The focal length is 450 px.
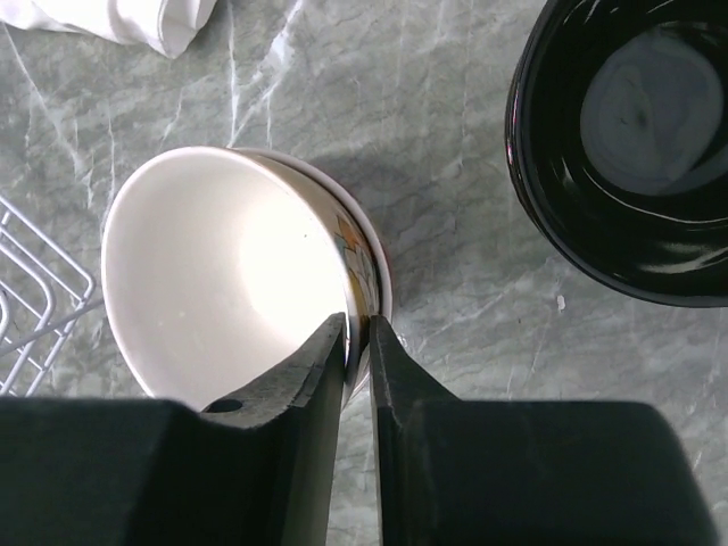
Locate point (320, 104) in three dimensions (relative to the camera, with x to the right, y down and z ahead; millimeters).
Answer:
(-26, -83, 223)

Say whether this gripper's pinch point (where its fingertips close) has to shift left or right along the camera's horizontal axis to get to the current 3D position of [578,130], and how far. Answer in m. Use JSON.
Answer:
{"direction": "right", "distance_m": 0.078}

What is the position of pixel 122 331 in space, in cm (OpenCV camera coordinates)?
(-10.1, 2.5, 18.0)

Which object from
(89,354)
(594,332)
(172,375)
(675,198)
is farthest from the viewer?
(89,354)

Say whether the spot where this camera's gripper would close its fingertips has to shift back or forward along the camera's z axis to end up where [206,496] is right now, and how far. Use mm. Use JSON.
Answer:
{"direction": "back", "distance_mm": 106}

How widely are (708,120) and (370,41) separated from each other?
14.3cm

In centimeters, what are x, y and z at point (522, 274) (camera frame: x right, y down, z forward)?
(7.3, 0.2, 21.7)

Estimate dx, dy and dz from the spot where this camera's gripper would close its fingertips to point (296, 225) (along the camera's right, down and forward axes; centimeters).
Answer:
(-2.8, -3.8, 4.8)

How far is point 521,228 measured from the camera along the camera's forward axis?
213 mm

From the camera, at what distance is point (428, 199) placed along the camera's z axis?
0.220m

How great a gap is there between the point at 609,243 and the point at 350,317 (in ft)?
0.291

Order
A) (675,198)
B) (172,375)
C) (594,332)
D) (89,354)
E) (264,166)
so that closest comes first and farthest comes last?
(264,166) < (675,198) < (172,375) < (594,332) < (89,354)

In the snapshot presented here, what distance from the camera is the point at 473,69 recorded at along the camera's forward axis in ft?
0.671

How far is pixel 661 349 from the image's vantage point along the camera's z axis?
21.0 centimetres

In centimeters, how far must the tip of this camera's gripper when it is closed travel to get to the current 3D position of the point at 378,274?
3.0

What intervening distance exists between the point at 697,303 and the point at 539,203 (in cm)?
5.6

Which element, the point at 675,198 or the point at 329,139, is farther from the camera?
the point at 329,139

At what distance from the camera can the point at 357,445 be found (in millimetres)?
255

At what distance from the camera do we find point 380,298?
0.170 meters

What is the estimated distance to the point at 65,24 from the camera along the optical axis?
0.217 meters

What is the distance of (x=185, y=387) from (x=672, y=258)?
0.190m

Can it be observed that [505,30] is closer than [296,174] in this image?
No

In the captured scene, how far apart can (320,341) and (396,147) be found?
0.132m

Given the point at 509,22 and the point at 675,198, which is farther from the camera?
the point at 509,22

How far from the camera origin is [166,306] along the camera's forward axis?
19.1cm

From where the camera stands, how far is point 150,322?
0.613 feet

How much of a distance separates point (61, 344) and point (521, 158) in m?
0.304
